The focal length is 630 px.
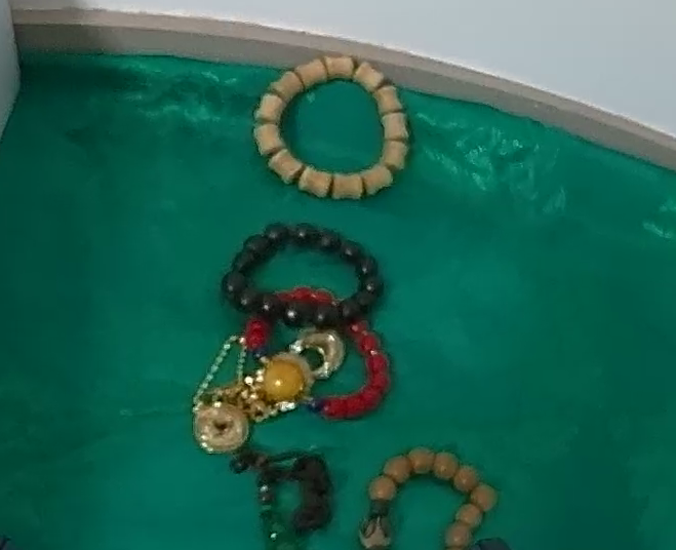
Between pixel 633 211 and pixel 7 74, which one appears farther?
pixel 633 211

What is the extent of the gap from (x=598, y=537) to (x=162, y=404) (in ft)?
0.71

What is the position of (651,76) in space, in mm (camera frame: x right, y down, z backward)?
(219, -143, -387)

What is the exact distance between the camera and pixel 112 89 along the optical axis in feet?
1.16

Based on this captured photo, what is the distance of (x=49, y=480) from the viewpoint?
225mm

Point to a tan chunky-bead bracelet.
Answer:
(327, 128)

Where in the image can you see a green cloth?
(604, 331)

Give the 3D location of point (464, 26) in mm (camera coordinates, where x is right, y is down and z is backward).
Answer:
(81, -154, -367)

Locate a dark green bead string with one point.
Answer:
[292,518]

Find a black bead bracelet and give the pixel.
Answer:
(304, 281)

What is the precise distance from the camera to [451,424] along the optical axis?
28.9 cm

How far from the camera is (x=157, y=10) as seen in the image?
34.8 centimetres

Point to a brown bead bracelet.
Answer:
(423,536)

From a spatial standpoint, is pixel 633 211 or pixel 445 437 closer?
pixel 445 437

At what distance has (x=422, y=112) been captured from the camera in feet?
1.25

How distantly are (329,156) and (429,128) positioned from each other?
0.07 meters

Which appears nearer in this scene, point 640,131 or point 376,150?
point 376,150

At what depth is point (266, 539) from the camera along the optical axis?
0.771 ft

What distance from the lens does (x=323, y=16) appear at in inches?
14.20

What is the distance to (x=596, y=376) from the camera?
329 mm

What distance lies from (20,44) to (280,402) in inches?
10.60

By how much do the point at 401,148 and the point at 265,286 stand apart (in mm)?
120

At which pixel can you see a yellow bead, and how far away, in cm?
(290, 383), 26.0 cm
